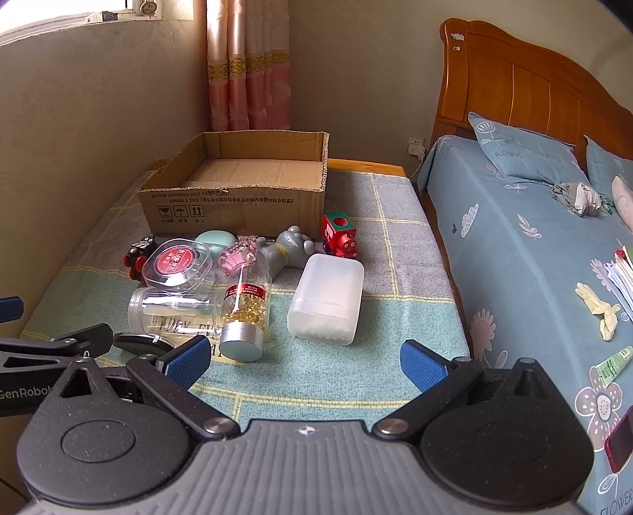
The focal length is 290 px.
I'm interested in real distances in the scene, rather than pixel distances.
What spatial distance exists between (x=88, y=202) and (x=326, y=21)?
1.311 meters

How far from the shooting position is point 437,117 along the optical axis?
1163 millimetres

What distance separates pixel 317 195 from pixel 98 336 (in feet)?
0.913

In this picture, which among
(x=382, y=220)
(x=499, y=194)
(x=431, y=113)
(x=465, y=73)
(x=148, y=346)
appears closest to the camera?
(x=148, y=346)

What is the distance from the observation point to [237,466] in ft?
0.144

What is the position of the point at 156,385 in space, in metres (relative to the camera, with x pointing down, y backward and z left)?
(0.032, -0.070, 0.041)

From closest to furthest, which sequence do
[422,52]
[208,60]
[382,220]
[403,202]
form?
[382,220]
[403,202]
[208,60]
[422,52]

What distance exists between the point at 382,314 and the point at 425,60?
141.9 centimetres

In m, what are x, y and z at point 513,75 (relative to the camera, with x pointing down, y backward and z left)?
(-0.953, -0.921, -1.012)

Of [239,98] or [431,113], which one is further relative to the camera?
[431,113]

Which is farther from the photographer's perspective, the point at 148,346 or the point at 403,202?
the point at 403,202

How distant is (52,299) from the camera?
0.306m

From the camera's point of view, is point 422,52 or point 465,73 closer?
point 465,73

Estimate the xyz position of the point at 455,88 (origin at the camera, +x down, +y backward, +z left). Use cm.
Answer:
(-83.3, -102.5, -67.9)

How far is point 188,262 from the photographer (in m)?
0.307

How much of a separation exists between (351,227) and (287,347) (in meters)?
0.157

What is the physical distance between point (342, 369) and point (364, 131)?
1440 millimetres

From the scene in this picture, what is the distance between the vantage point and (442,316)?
1.016 ft

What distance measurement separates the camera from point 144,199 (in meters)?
0.354

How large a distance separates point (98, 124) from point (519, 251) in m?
0.950

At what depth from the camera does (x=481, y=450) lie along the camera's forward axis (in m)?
0.042

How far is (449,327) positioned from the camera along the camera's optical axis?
11.76 inches

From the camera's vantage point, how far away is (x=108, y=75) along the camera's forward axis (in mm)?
362
